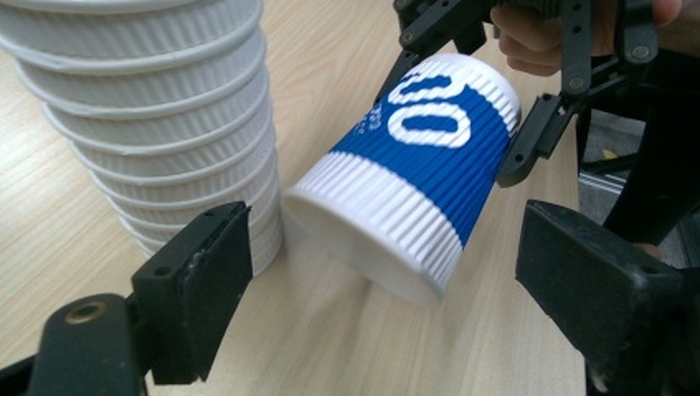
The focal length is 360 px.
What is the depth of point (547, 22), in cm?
17.7
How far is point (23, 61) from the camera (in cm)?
9.7
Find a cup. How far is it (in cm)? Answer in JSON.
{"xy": [387, 200], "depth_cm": 11.8}
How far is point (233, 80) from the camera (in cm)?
11.7
